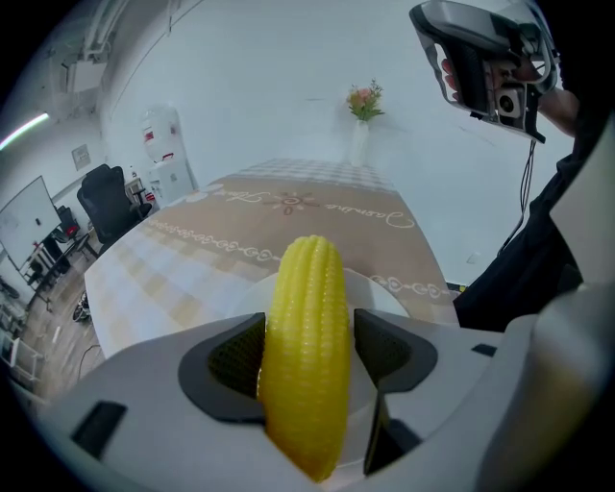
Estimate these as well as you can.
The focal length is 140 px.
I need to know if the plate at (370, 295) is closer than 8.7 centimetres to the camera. No
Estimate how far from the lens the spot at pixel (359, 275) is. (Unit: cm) I'd estimate 14.7 centimetres.
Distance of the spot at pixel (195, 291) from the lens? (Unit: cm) Close to 13.5 centimetres.
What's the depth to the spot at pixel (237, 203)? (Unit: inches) The camera is 11.8 inches from the spot at pixel (237, 203).
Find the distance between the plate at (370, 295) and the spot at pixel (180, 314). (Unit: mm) Around 197 millimetres.
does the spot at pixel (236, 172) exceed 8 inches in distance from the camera Yes
